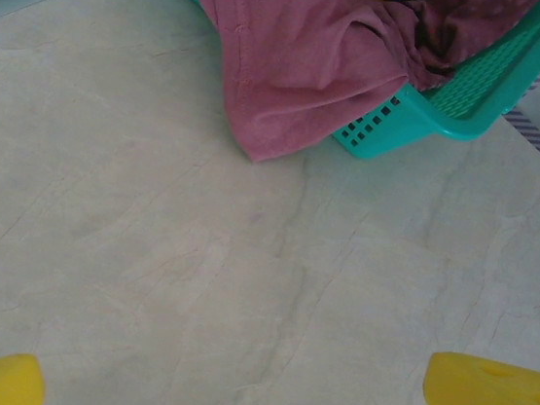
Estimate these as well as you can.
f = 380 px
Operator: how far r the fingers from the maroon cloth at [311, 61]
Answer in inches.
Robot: 8 in
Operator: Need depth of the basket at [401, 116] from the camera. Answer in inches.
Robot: 10 in
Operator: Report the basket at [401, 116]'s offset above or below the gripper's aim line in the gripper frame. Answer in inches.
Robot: 1 in up
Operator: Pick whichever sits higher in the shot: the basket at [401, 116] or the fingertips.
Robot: the basket at [401, 116]
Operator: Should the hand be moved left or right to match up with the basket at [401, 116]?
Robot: right
